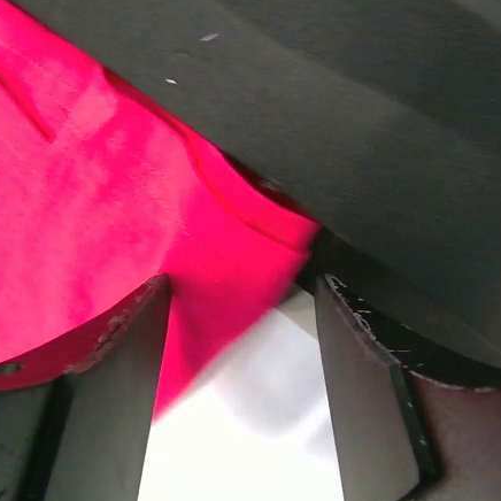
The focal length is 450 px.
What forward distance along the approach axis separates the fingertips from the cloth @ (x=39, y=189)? 33 mm
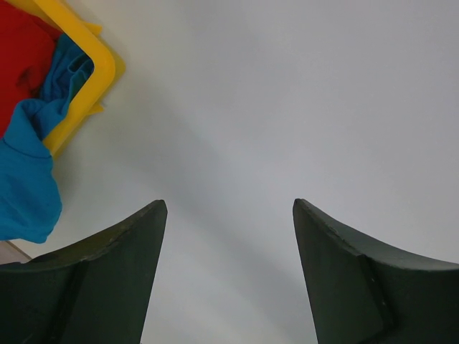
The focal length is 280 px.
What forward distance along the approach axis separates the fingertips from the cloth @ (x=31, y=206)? 59 mm
